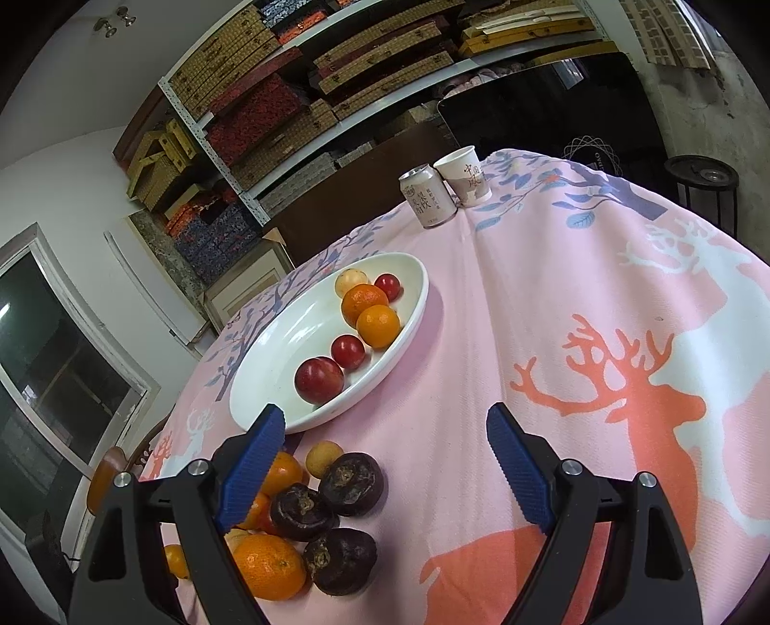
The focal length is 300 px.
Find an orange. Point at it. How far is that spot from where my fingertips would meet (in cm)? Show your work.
Where the fingertips would meet: at (389, 410), depth: about 12.9 cm
Orange: at (378, 326), depth: about 24.6 cm
Ahead = object depth - fingertip depth = 24.6 - 12.9 = 11.7 cm
Right of the fingertips: about -0.8 cm
Down from the fingertips: about -3.8 cm
Straight-line distance = sqrt(ahead^2 + right^2 + down^2) = sqrt(11.7^2 + (-0.8)^2 + (-3.8)^2) = 12.3 cm
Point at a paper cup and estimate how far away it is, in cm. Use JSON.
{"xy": [458, 168], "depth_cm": 37.7}
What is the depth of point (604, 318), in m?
0.153
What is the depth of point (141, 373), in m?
1.053
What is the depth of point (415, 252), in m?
0.401
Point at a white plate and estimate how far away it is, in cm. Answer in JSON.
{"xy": [303, 332], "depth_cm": 38.4}
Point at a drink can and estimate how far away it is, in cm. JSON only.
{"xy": [423, 189], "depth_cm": 40.0}
